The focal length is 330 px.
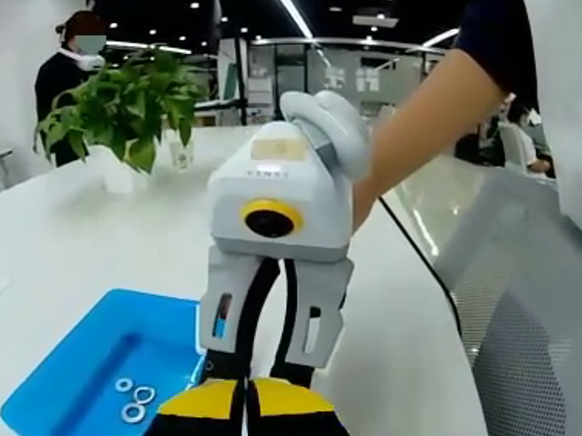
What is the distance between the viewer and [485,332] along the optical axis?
0.981ft

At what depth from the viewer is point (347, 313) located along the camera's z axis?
32.7 cm

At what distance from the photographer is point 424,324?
0.308 m

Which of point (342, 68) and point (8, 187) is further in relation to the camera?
point (342, 68)

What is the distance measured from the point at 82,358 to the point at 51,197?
674 mm

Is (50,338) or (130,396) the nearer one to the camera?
(130,396)

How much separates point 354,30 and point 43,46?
476.8 centimetres

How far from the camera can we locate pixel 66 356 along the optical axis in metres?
0.191

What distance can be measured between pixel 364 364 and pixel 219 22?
2027mm

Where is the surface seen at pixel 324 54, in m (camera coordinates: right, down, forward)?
(0.647, -2.789, 5.081)

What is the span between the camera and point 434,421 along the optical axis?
19.9 centimetres

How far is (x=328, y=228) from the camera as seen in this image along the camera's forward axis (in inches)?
6.17

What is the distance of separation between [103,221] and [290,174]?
1.734 feet

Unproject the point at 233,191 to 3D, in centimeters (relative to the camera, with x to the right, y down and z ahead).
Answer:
(-2.5, -1.2, 14.1)

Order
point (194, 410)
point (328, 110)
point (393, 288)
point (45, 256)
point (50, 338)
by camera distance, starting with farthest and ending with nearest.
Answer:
point (45, 256) → point (393, 288) → point (50, 338) → point (328, 110) → point (194, 410)

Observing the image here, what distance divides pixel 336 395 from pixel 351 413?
0.022 meters

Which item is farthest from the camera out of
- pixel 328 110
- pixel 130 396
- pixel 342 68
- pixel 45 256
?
pixel 342 68

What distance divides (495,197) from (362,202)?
0.789 feet

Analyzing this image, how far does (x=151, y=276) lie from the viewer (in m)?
0.380

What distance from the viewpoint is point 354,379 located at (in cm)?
24.5

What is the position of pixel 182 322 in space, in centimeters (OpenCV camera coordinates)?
(-9.2, 9.1, 25.9)

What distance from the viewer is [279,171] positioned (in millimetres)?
139
